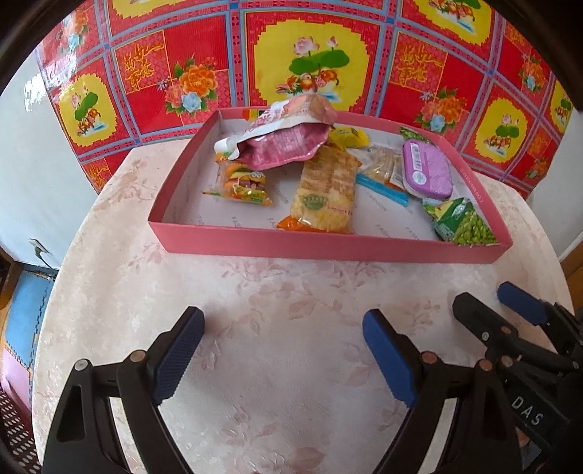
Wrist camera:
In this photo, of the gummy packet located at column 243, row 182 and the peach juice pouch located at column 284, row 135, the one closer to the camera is the peach juice pouch.
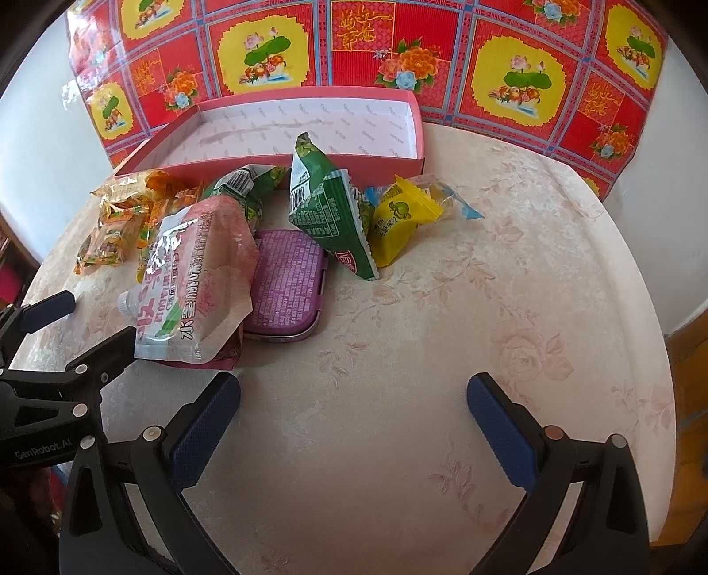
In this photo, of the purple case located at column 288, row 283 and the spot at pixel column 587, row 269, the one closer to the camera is the purple case located at column 288, row 283.
